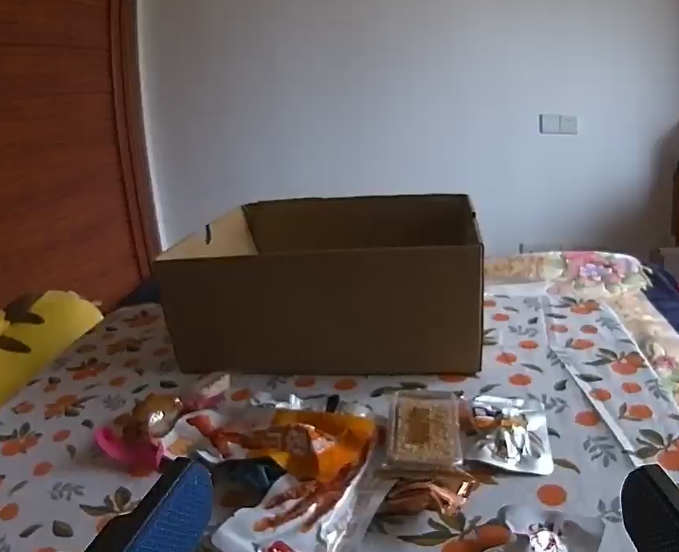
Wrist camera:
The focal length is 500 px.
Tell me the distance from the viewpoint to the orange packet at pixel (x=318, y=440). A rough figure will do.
Close to 12 inches.
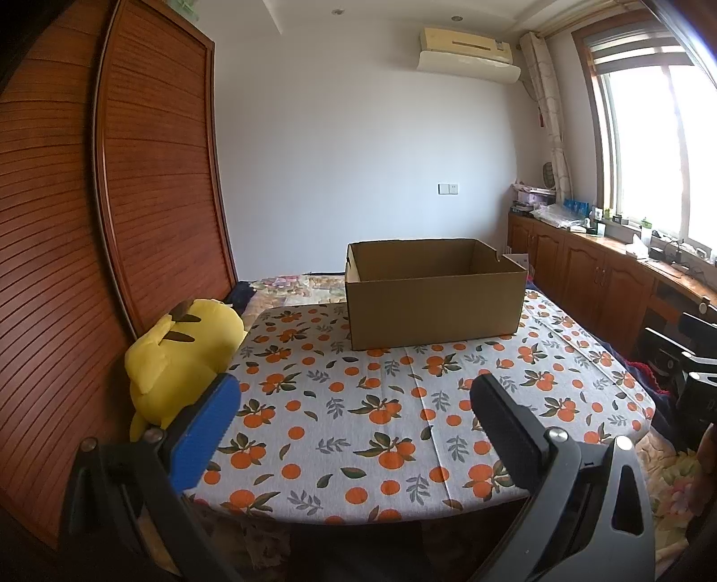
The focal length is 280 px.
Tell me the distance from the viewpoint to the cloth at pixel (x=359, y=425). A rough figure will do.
Close to 12 inches.
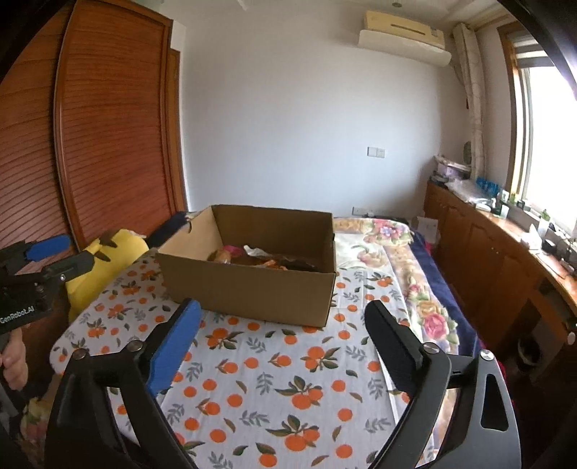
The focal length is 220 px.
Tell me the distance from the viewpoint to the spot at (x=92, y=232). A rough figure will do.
Close to 26 inches.
